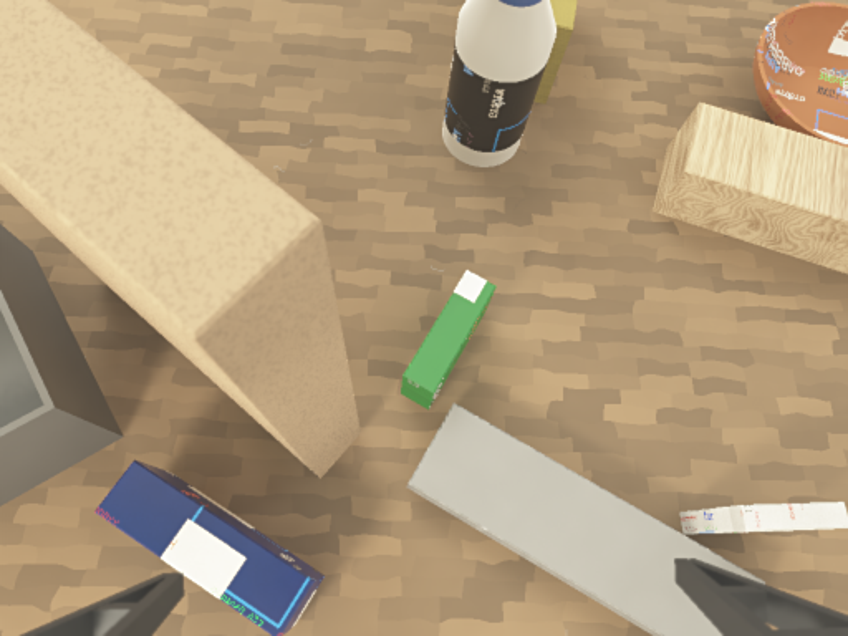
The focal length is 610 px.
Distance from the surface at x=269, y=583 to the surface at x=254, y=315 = 16.9 cm
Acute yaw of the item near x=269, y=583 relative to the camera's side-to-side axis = 31°
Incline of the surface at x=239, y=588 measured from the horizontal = 0°
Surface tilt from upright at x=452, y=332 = 90°
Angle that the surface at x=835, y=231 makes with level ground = 90°
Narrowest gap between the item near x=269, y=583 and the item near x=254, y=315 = 3.5 cm
